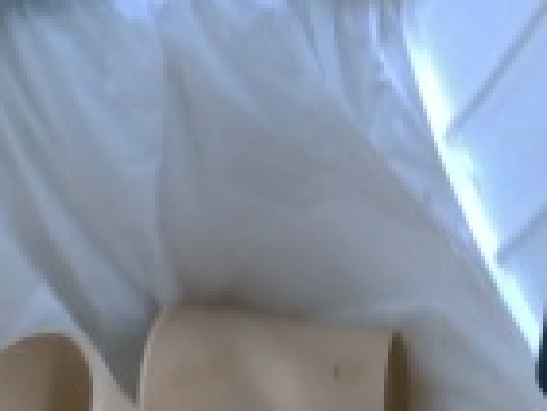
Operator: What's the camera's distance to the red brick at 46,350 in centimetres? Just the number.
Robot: Not found
